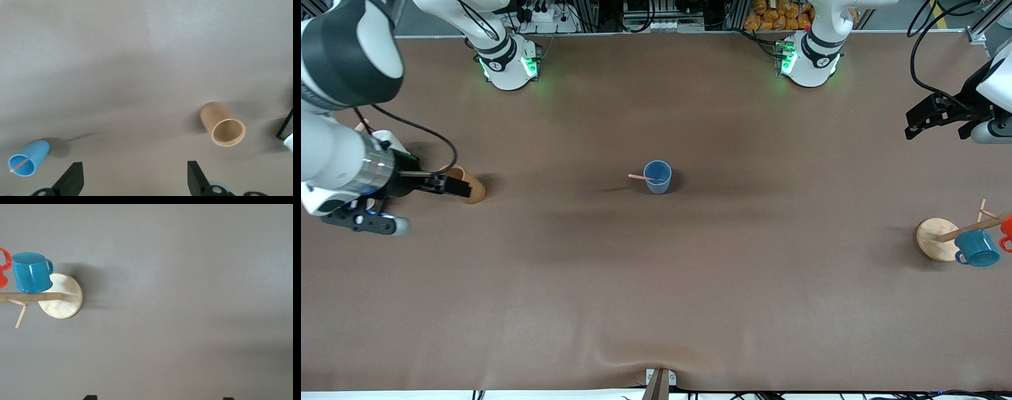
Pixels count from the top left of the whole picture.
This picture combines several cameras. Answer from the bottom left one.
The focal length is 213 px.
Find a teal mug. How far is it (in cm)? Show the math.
Pixel: (32, 273)
Endpoints: (33, 252), (33, 293)
Size in pixels = 293 − 252 = 41 px
Physical size ≈ 9.3 cm
Depth = focal length × physical size / size in pixels = 213 × 9.3 / 41 = 48.3 cm
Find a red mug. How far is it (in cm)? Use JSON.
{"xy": [1, 269], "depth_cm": 37.1}
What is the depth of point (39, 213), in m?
0.583
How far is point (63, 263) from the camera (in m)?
0.604
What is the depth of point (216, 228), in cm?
57.6
